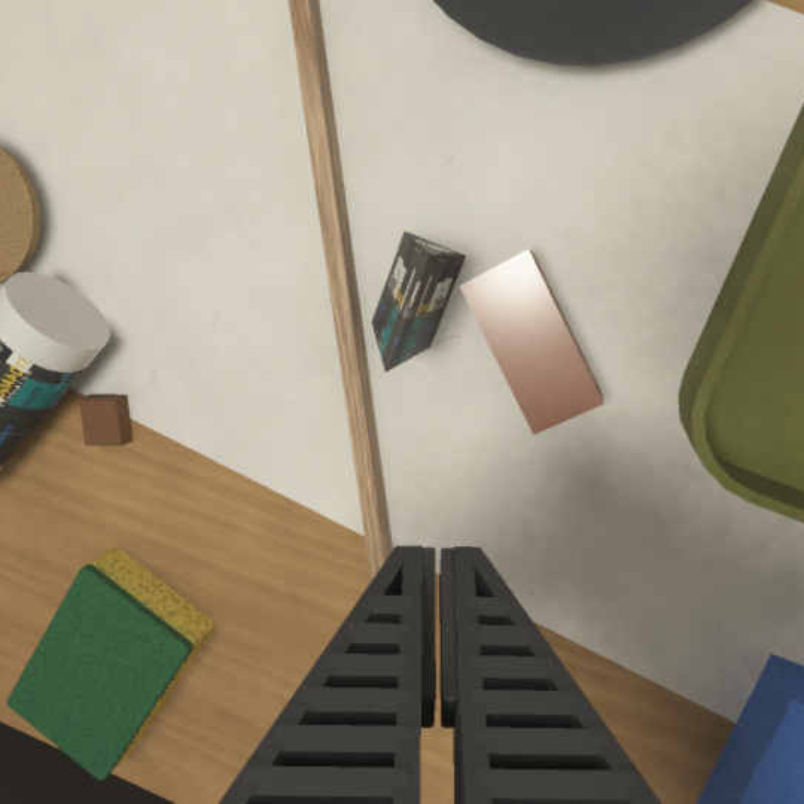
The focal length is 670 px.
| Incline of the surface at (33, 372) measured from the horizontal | 46° |
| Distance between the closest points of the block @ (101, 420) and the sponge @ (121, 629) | 5.7 centimeters |
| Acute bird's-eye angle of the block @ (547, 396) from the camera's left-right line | 62° |
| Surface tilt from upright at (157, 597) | 1° |
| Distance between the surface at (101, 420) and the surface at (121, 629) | 10.1 centimeters |
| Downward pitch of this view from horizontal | 71° |
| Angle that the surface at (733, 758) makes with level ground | 90° |
